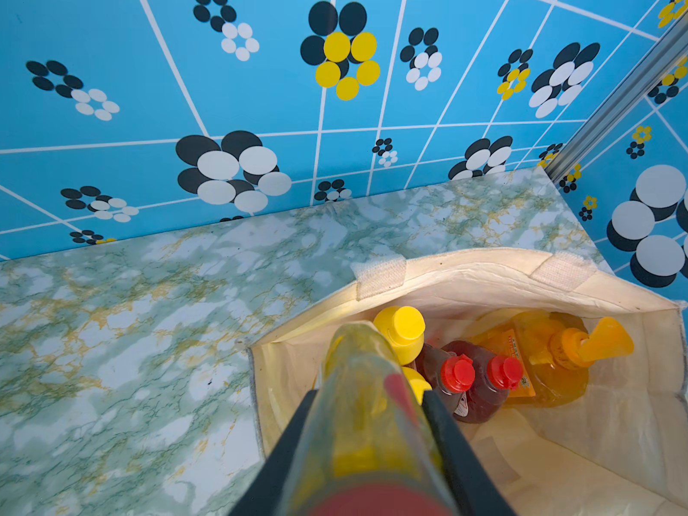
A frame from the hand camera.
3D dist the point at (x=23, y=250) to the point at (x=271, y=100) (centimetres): 43.7
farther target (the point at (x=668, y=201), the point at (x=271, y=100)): point at (x=668, y=201)
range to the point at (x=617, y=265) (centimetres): 61.6
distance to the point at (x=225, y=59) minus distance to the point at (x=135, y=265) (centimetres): -16.4
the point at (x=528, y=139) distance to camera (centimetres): 59.9
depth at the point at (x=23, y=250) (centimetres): 47.5
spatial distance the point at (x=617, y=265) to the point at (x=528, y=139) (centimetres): 34.1
